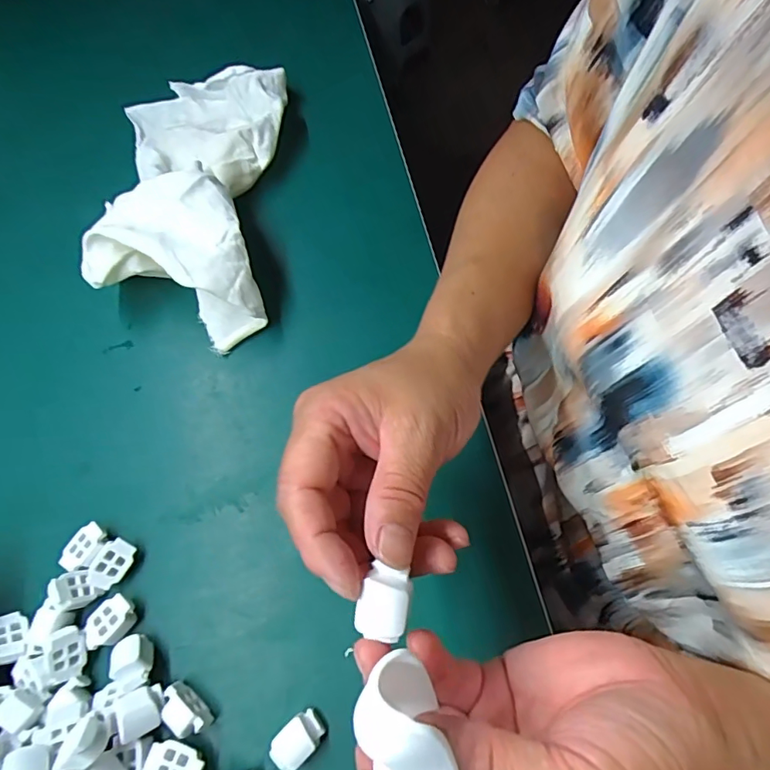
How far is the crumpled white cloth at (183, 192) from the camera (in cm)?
38.2
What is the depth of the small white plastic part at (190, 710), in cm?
25.6
